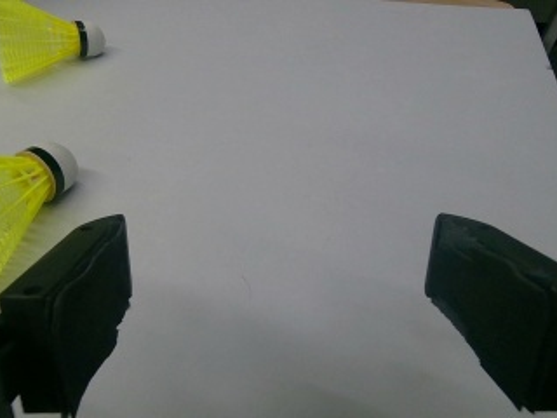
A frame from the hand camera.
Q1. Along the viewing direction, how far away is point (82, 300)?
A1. 6.7 centimeters.

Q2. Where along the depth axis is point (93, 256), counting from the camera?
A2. 7.2 centimeters.

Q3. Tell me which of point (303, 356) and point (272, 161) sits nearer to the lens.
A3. Point (303, 356).

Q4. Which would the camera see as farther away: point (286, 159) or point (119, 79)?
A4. Point (119, 79).

